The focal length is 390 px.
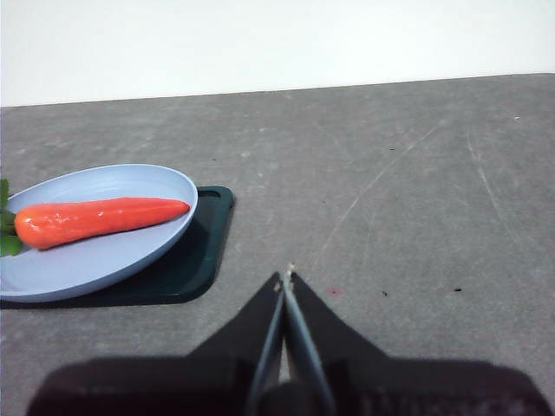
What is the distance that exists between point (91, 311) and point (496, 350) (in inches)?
10.89

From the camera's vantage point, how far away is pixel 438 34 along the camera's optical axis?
0.67 metres

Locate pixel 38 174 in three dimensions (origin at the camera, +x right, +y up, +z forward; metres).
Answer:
(-0.307, 0.040, 0.492)

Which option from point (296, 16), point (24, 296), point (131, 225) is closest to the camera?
point (24, 296)

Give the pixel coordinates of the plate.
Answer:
(129, 252)

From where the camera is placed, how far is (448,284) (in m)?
0.29

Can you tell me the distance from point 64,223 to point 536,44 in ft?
2.54

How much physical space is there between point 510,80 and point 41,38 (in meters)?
0.82

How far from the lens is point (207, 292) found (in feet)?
0.98

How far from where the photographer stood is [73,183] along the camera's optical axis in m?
0.41

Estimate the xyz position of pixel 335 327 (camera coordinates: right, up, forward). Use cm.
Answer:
(1.2, -2.8, 9.2)

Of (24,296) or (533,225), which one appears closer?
(24,296)

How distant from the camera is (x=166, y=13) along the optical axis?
66.3 cm

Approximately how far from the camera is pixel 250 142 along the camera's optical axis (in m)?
0.53

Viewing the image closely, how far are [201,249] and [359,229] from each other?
0.14 metres

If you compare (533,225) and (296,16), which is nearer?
(533,225)

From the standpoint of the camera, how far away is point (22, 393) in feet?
0.78

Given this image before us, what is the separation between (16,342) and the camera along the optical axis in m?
0.27
